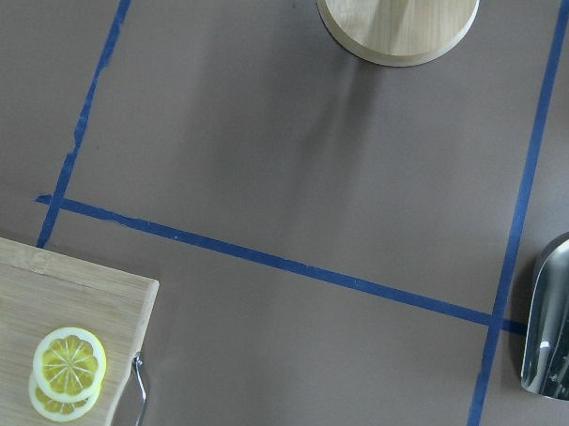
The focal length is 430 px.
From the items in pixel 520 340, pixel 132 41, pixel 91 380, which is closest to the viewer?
pixel 91 380

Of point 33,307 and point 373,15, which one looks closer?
point 33,307

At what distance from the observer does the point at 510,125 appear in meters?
0.399

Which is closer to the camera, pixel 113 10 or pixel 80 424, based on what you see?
pixel 80 424

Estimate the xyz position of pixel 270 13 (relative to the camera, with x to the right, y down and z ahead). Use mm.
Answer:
(-13, -188, 409)

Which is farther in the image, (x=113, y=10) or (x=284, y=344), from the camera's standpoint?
(x=113, y=10)

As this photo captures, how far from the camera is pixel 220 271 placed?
380 mm

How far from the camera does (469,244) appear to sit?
38.6cm

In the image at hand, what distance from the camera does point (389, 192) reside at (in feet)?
1.280

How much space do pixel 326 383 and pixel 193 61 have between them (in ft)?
1.023

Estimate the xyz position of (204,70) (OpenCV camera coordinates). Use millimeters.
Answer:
(-74, -132, 401)

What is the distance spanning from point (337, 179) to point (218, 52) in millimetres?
163

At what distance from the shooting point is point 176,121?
395mm

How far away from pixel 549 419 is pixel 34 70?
552mm

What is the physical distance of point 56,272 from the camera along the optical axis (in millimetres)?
365

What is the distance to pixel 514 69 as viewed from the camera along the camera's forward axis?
1.329 ft

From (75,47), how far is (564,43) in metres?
0.459

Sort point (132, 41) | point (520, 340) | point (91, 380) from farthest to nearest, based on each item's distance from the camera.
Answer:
point (132, 41)
point (520, 340)
point (91, 380)

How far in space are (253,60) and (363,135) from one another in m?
0.123

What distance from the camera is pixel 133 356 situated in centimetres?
36.0

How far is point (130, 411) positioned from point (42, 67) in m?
0.320

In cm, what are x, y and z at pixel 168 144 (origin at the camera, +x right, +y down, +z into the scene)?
(-10.5, -6.2, 39.3)

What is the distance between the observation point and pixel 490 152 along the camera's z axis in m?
0.396
